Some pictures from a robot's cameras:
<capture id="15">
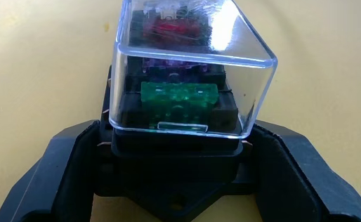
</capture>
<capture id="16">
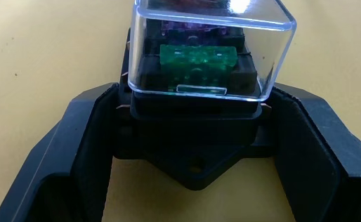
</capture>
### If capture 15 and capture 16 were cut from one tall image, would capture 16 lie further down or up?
down

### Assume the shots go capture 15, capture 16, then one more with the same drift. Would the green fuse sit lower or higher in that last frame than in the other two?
higher

